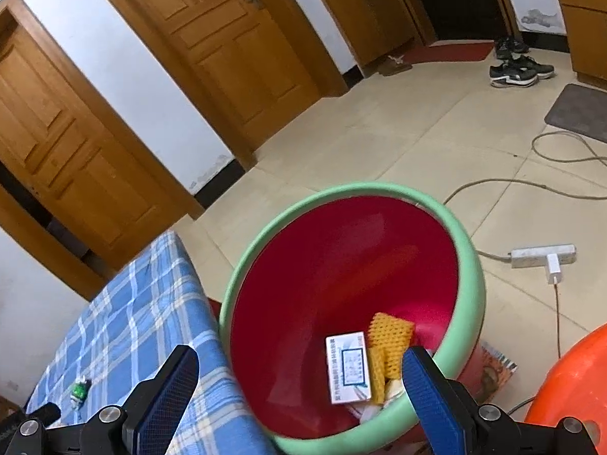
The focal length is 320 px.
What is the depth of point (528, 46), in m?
1.223
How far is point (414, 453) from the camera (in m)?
0.338
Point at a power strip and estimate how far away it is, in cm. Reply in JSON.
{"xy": [544, 256], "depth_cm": 60.5}
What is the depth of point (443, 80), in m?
1.459
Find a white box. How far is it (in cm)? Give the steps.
Position in the image: (348, 367)
Edge pixels: (327, 370), (368, 366)
Size in the image = √((368 − 327)² + (370 − 366)²) = 41 px
Actual size ≈ 5.1 cm
Depth = focal length × actual size ÷ size in the image = 320 × 5.1 ÷ 41 = 39.8 cm
